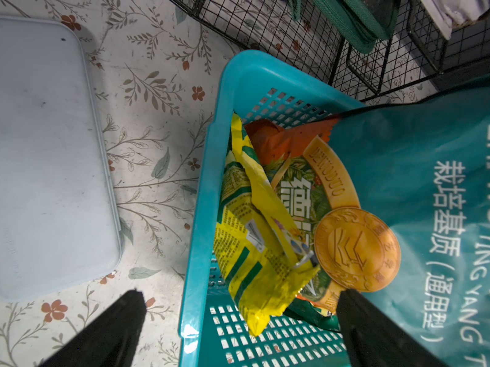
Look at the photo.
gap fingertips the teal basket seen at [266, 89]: 158 mm.
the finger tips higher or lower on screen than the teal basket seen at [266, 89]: Lower.
